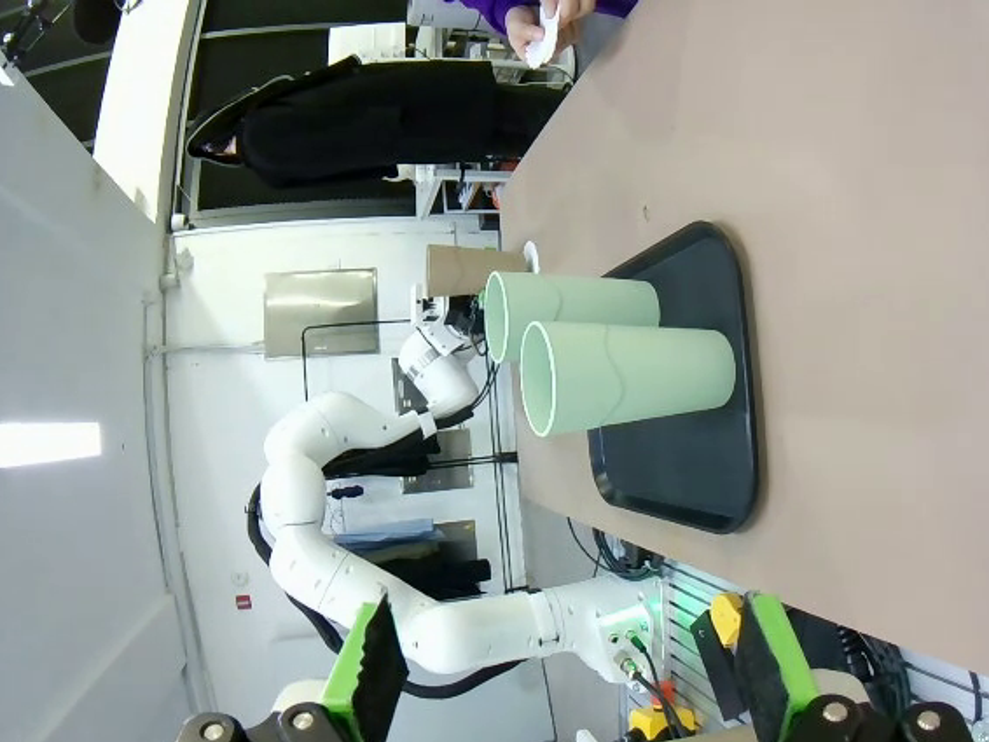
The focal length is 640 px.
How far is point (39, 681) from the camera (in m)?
1.856
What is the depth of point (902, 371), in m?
0.332
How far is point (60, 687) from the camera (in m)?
2.027
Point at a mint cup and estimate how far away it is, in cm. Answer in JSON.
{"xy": [589, 374], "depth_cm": 44.5}
